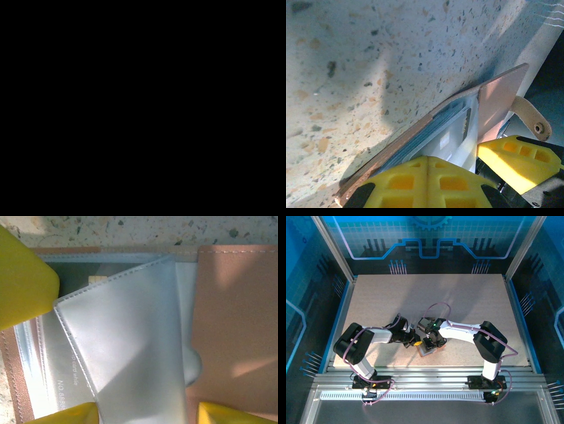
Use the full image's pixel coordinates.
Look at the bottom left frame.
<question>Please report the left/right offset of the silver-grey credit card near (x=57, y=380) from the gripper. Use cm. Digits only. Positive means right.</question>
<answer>-5.1</answer>
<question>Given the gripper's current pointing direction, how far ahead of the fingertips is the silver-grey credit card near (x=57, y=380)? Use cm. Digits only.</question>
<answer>2.2</answer>
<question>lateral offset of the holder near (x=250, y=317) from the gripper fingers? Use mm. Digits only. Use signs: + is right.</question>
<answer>45</answer>
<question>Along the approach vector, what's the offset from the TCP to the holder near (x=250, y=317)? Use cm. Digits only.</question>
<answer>1.3</answer>
